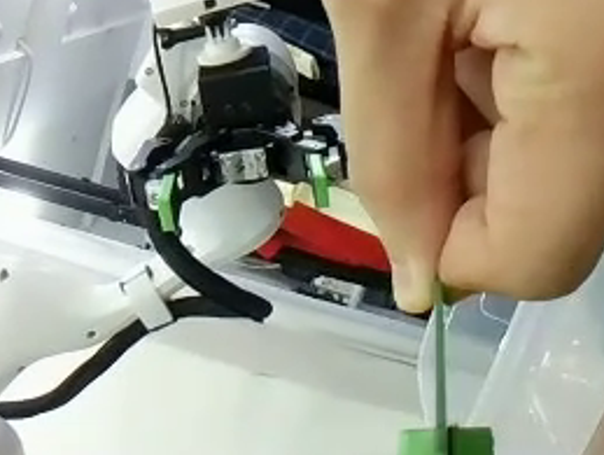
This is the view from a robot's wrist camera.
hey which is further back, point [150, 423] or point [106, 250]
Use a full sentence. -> Of point [150, 423] and point [106, 250], the more distant from the viewpoint is point [106, 250].
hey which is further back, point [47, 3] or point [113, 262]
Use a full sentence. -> Of point [47, 3] and point [113, 262], the more distant from the viewpoint is point [47, 3].
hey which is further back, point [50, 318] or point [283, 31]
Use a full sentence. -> Of point [50, 318] and point [283, 31], the more distant from the viewpoint is point [283, 31].
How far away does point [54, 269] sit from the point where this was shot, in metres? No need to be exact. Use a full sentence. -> In this image, the depth of point [54, 269] is roughly 0.8 m.
